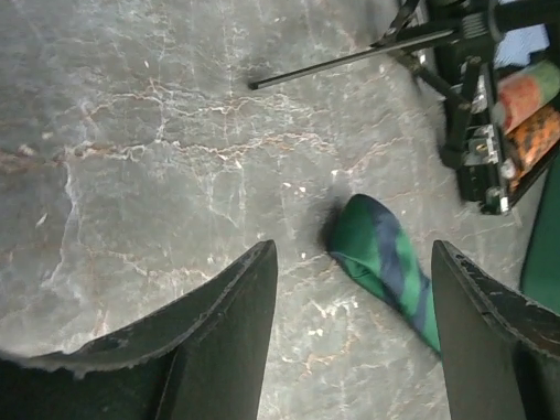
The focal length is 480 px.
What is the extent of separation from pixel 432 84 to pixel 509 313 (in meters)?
0.222

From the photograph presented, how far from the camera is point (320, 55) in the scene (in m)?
0.246

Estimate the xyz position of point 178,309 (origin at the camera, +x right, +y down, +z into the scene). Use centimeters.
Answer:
(-1.9, 1.9, 9.8)

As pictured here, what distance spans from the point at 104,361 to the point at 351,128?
217 mm

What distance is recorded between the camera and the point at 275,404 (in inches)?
9.04

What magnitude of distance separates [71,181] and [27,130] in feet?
0.064

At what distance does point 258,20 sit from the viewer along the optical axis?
0.217 metres

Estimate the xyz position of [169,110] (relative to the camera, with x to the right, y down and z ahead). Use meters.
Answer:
(-0.041, -0.038, 0.189)

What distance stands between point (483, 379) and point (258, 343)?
5.7 cm

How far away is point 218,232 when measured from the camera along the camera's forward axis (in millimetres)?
207

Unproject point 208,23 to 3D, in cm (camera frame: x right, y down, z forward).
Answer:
(-2.9, -7.7, 20.0)

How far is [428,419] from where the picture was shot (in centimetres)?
32.9

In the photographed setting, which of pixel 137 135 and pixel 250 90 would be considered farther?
pixel 250 90

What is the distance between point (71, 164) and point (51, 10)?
49mm

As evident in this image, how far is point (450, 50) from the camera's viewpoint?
0.997 feet

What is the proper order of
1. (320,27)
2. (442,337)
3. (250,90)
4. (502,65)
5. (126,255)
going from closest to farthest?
(442,337)
(126,255)
(250,90)
(320,27)
(502,65)

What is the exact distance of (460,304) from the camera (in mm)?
103

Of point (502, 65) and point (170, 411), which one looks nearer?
point (170, 411)

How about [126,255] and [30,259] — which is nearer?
[30,259]

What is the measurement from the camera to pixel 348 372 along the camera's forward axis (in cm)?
26.8

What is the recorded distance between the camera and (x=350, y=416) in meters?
0.268

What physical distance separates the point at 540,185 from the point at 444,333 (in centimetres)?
45.6

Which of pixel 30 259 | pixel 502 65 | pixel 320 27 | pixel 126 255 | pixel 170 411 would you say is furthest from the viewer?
pixel 502 65
